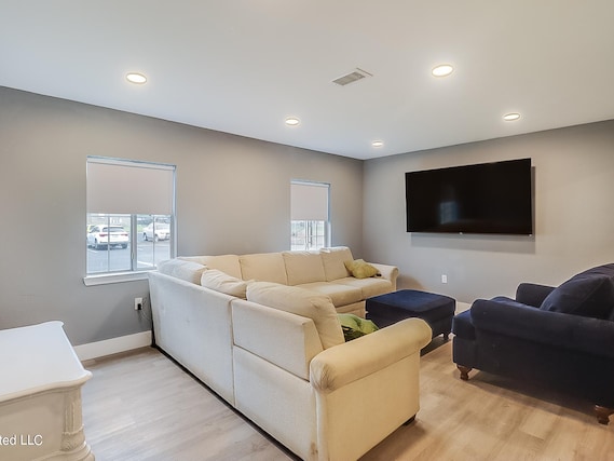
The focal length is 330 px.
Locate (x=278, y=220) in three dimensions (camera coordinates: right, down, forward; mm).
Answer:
(-417, -142, 4858)

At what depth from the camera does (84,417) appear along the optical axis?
7.41ft

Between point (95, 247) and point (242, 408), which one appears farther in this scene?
point (95, 247)

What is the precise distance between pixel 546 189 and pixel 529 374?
2689 mm

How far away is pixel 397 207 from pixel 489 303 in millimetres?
3117

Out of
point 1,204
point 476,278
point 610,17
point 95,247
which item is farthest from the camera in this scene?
point 476,278

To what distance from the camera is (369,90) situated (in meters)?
2.91

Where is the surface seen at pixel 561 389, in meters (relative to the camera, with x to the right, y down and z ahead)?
(1.81, 1.13, 2.44)

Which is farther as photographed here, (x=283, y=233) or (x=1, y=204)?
(x=283, y=233)

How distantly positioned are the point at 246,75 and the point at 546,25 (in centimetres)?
195

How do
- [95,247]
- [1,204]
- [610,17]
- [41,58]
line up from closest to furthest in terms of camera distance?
[610,17] < [41,58] < [1,204] < [95,247]

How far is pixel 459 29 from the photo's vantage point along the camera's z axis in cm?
202

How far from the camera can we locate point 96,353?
321 centimetres

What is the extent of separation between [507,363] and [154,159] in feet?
12.6

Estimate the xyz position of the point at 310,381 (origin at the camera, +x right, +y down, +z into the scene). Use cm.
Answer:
(1, 76, 167)

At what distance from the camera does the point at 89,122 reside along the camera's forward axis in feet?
10.4

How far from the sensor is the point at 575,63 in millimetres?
2453

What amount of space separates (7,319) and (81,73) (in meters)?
2.15

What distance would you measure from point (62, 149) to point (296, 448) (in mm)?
3196

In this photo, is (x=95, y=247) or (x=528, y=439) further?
(x=95, y=247)

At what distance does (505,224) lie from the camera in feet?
14.8

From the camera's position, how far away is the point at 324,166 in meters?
5.50

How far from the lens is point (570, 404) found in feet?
8.39
